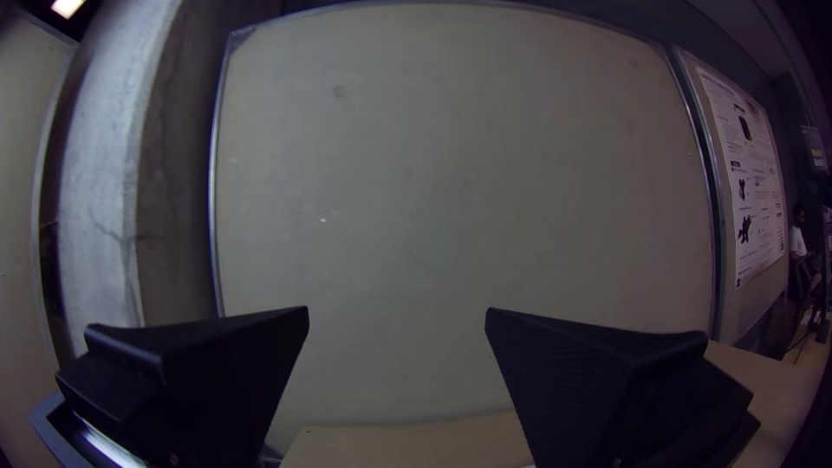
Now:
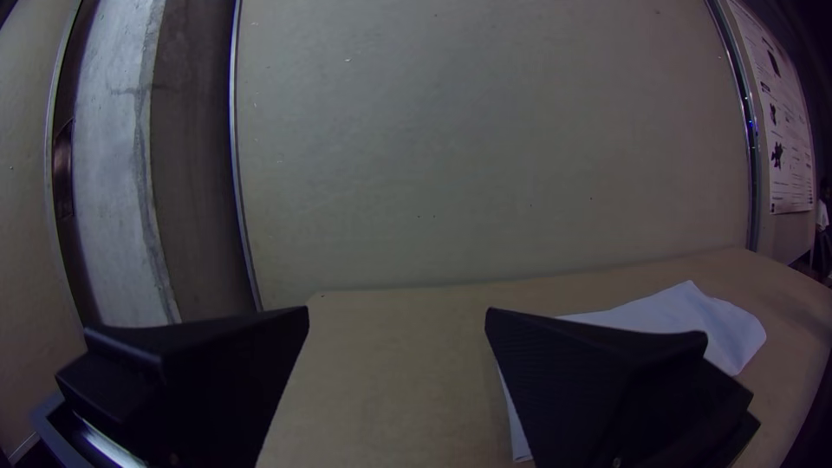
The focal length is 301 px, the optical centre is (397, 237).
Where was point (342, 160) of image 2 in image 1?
[321, 322]
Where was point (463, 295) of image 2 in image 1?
[429, 441]
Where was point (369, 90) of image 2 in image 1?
[344, 257]
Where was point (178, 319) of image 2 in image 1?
hidden
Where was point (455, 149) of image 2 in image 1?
[423, 315]
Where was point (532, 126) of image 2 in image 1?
[496, 288]
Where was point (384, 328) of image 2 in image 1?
out of view
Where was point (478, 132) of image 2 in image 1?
[445, 298]
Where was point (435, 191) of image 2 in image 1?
[405, 351]
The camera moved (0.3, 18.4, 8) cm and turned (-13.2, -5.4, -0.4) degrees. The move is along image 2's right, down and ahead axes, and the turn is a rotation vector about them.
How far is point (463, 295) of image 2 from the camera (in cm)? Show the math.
In image 1: (429, 441)
Lens distortion: too large to triangulate
Estimated depth ≈ 47.1 cm
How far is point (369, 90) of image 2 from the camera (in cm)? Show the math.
In image 1: (344, 257)
Lens distortion: too large to triangulate
Estimated depth ≈ 53.0 cm
